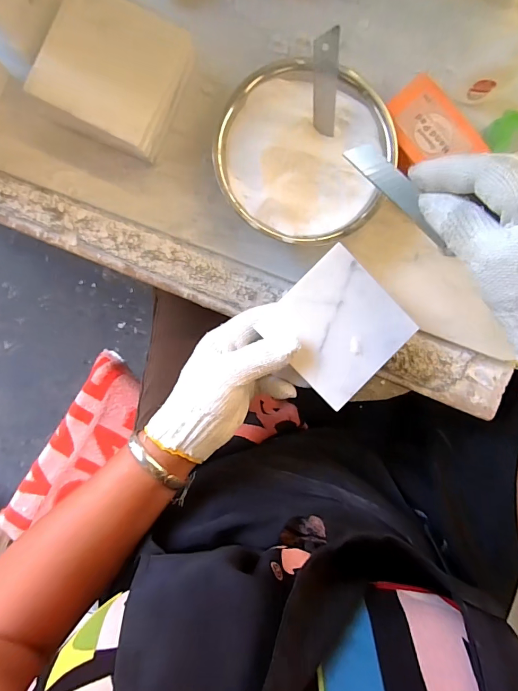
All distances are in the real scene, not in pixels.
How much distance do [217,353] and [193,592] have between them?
171mm

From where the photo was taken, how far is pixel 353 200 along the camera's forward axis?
0.336 metres

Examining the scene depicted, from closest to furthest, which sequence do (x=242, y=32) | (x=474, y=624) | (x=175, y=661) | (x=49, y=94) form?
(x=175, y=661) → (x=474, y=624) → (x=49, y=94) → (x=242, y=32)

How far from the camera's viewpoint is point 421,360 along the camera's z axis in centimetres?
38.1

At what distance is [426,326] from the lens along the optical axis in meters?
0.380

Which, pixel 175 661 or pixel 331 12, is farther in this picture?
pixel 331 12

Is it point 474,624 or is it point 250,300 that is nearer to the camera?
point 474,624

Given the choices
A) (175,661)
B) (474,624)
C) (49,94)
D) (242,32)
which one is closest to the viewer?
(175,661)

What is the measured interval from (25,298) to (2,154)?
0.940 metres

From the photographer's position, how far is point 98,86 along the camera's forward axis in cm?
31.1

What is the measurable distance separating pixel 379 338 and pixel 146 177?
0.256 metres

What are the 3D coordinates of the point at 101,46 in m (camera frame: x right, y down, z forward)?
(-0.125, -0.238, 0.306)

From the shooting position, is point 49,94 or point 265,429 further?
point 265,429

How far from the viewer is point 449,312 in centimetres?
37.1

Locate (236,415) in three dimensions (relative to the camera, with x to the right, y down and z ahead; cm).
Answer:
(-1.9, 5.9, 32.1)

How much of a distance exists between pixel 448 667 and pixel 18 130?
0.491m

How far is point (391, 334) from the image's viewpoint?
322 millimetres

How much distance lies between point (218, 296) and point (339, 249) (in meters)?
0.126

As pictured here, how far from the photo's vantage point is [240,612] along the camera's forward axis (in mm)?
182

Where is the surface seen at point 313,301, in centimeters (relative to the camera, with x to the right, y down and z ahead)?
(4.5, -3.6, 31.7)

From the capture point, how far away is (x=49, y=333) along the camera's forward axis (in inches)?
46.55

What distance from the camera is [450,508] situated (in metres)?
0.414

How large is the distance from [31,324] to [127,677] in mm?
1222
